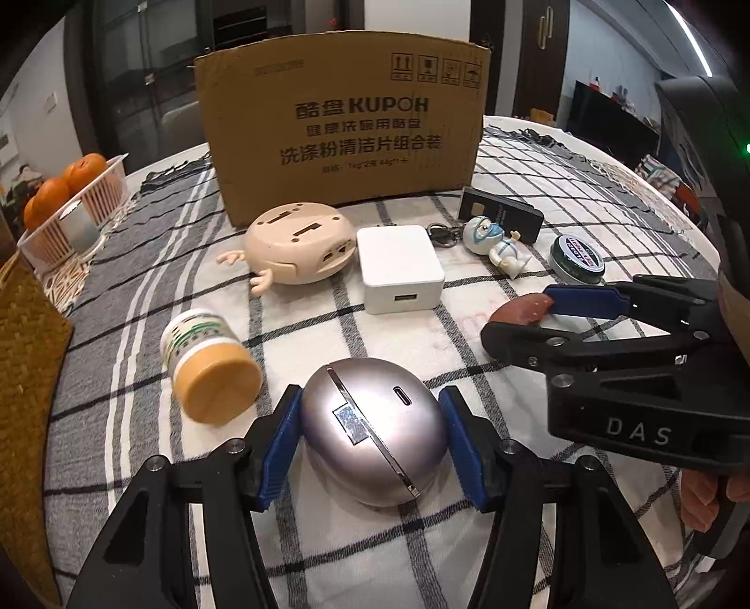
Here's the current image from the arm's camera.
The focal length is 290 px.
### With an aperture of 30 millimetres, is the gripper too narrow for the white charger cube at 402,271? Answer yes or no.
Yes.

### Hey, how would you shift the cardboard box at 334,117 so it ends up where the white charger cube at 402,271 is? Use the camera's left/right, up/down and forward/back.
Right by 43 millimetres, down by 119 millimetres, back by 17 millimetres.

